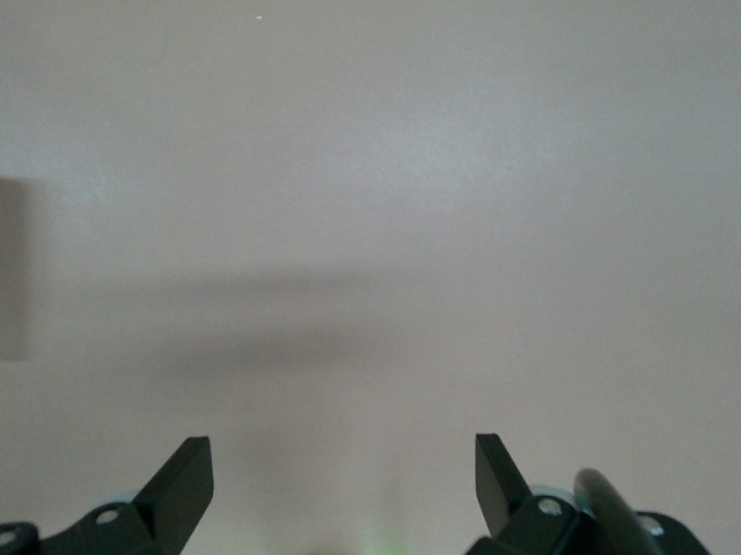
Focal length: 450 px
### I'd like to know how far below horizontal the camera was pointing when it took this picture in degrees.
82°.

